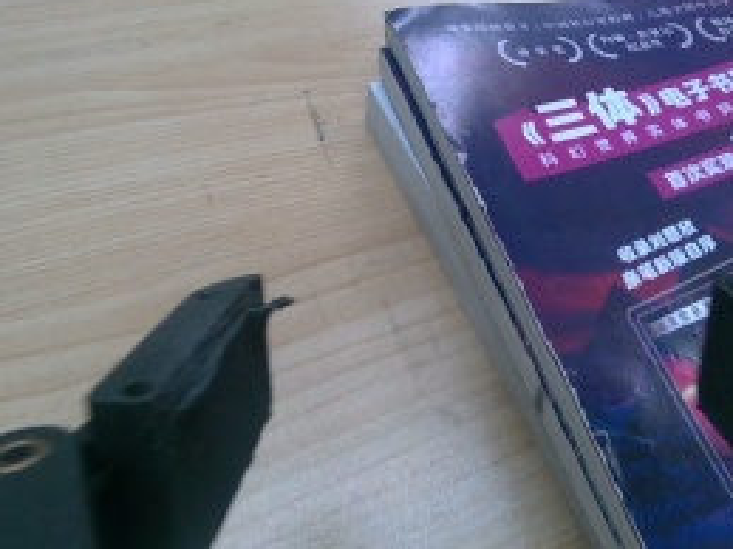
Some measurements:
**Question:** What's the length of the vector from the point at <598, 222> to the point at <176, 205>?
A. 3.7 in B. 5.2 in
**Answer:** B

**Question:** checking depth order, the point at <49, 230> or the point at <43, 383> nearer the camera?
A. the point at <49, 230> B. the point at <43, 383>
**Answer:** B

**Question:** The point at <43, 383> to the point at <338, 261>, how far?
A. 3.4 in B. 1.8 in
**Answer:** A

**Question:** what is distance of the point at <176, 205> to the camera
A. 8.1 in B. 4.9 in
**Answer:** A

**Question:** What is the distance between the camera and the point at <598, 222>?
A. 1.0 in B. 3.4 in C. 1.9 in D. 6.2 in
**Answer:** D

**Question:** Which is closer to the camera if you compare the point at <338, 261> and the point at <658, 366>?
A. the point at <658, 366> B. the point at <338, 261>
**Answer:** A

**Question:** How far does the camera sit from the point at <363, 275>?
A. 12.9 in B. 7.4 in
**Answer:** B

**Question:** need distance the point at <49, 230> to the point at <363, 275>
A. 3.9 in B. 5.7 in
**Answer:** A

